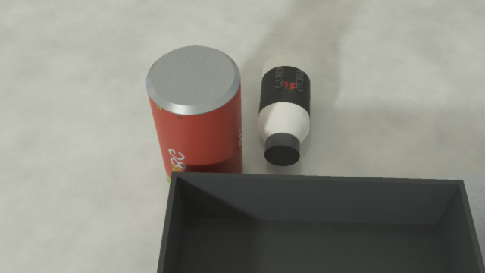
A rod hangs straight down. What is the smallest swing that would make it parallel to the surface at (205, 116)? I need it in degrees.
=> About 1°
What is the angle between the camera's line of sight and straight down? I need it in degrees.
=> About 38°
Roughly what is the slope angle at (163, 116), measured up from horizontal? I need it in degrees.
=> About 90°
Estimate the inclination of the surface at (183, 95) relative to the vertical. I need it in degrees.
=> About 90°
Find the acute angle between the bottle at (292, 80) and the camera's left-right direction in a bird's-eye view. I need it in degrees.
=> About 85°
